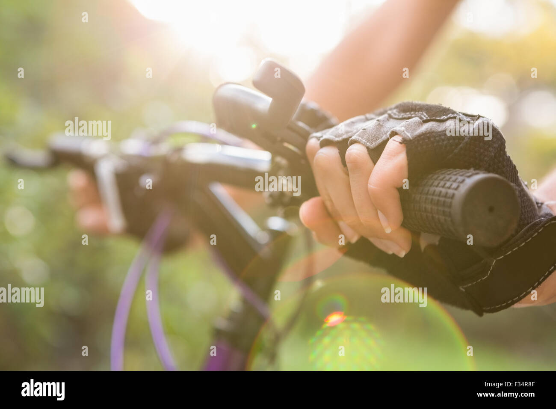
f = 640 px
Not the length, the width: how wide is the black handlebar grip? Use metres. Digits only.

0.030

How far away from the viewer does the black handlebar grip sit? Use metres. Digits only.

0.276

